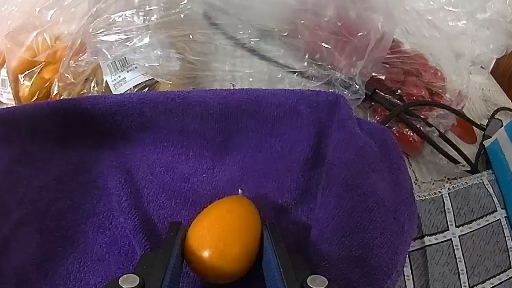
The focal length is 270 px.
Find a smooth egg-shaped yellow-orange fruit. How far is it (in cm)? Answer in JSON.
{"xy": [221, 246], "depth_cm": 9.9}
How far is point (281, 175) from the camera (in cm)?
13.9
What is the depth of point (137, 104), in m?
0.150
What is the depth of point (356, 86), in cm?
14.1
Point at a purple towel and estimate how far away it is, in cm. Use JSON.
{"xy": [91, 178], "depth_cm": 15.6}
